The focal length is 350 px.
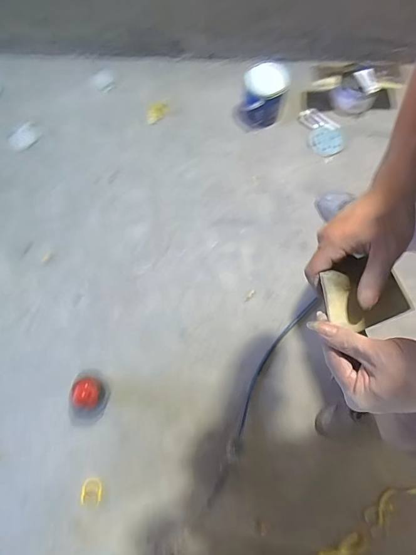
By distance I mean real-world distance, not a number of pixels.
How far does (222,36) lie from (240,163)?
474mm

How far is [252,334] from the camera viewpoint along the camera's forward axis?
1.091 metres

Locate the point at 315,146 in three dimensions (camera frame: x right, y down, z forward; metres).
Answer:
(0.392, -0.476, 1.292)

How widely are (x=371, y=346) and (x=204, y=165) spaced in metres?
1.087

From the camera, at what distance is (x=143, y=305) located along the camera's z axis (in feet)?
3.694

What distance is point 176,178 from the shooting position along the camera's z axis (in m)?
1.270

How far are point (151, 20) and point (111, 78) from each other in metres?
0.253

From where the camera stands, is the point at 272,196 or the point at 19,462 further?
the point at 272,196

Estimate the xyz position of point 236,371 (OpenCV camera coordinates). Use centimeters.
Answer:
(8.6, 28.4, 107.3)

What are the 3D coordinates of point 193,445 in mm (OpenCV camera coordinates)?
(-42, 484, 1021)

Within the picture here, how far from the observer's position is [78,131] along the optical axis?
1335 mm

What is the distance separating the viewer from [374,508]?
94.1 cm

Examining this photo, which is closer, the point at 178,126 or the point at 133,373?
the point at 133,373

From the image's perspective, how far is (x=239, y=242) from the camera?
1.195m

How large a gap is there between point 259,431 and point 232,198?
0.762 m

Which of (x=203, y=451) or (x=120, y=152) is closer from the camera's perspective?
(x=203, y=451)

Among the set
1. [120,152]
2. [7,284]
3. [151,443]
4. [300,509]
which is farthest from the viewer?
[120,152]

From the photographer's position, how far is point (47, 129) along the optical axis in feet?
4.360

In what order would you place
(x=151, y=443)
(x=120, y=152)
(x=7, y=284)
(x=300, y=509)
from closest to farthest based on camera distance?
1. (x=300, y=509)
2. (x=151, y=443)
3. (x=7, y=284)
4. (x=120, y=152)

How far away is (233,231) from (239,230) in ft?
0.065

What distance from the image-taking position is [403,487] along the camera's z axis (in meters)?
0.955

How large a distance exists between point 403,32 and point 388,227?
1.330 meters

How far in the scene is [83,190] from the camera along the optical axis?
1.254 meters
